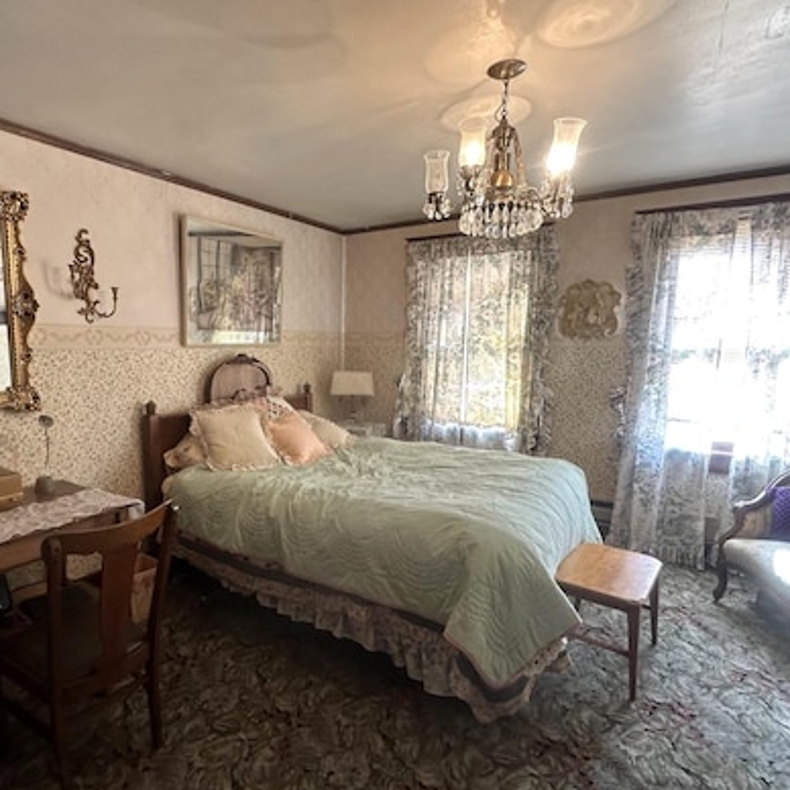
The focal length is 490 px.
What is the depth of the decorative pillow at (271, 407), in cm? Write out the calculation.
Edge pixels: (246, 403), (294, 407)
Real size ≈ 36.3 cm
Size in pixels = √((294 − 246)² + (407 − 403)²) = 48 px
Depth = focal length × real size ÷ size in pixels = 490 × 36.3 ÷ 48 = 370.6 cm
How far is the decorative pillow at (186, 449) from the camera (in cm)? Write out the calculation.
Edge pixels: (163, 457), (203, 448)
Real size ≈ 26.4 cm
Size in pixels = √((203 − 163)² + (457 − 448)²) = 41 px
Depth = focal length × real size ÷ size in pixels = 490 × 26.4 ÷ 41 = 315.5 cm
